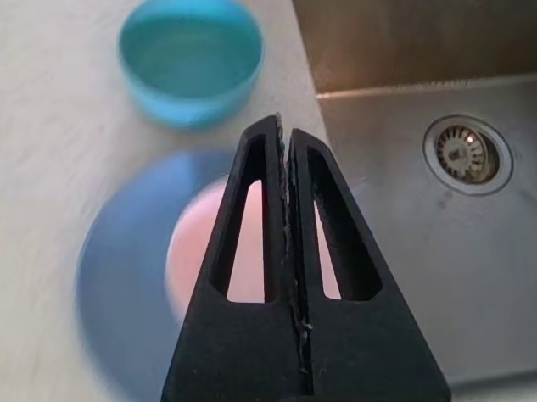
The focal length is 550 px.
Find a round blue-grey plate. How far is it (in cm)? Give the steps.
Position in the image: (122, 274)
Endpoints: (105, 379), (169, 158)
Apparent size = √((169 − 105)² + (379 − 158)²) = 230 px
Physical size ≈ 15.5 cm
Depth = focal length × physical size / apparent size = 550 × 15.5 / 230 = 37.1 cm
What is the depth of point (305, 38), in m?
0.635
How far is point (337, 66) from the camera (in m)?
0.688
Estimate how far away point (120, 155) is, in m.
0.432
